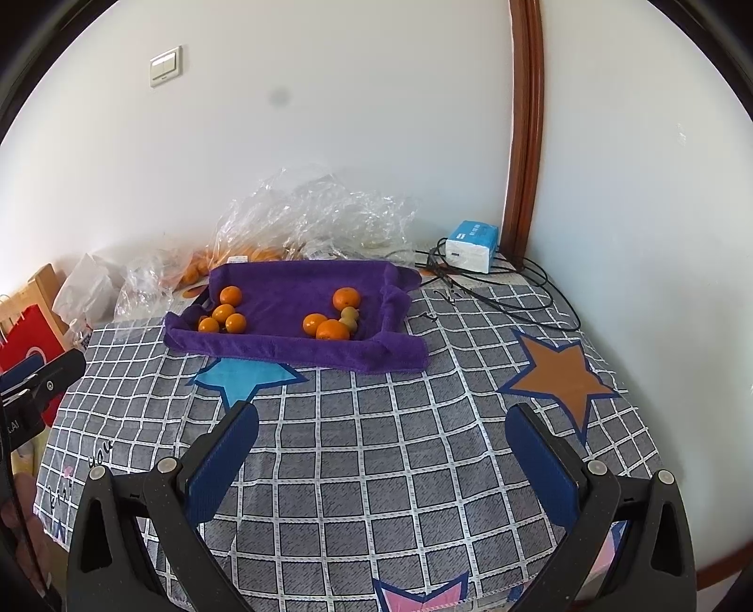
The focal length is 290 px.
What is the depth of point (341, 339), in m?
0.358
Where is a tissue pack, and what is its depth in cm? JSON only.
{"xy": [472, 245], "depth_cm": 51.6}
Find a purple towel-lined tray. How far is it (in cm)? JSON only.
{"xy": [292, 348], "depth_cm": 34.8}
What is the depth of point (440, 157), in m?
0.559
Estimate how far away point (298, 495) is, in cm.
22.5
